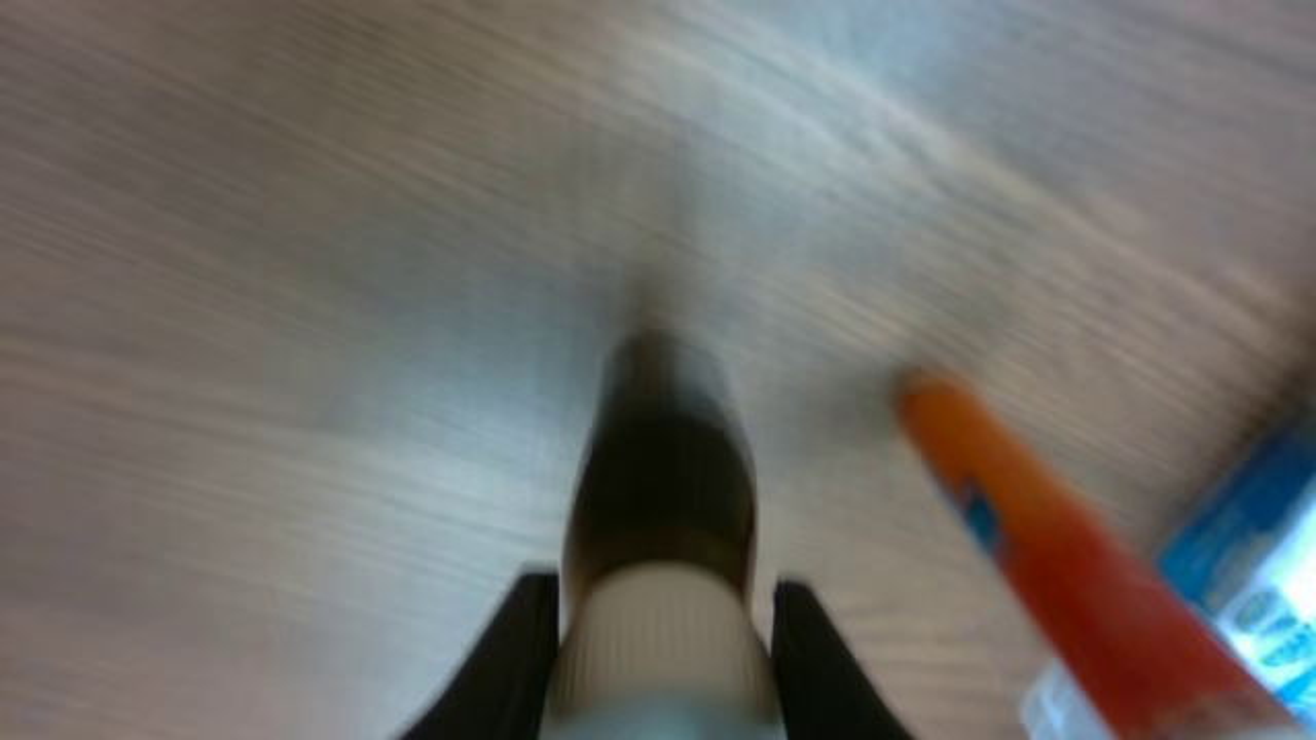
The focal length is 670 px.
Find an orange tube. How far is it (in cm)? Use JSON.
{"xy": [1166, 685], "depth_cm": 12.4}
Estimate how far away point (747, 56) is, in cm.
17.0
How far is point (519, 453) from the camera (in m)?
0.22
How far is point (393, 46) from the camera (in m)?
0.17
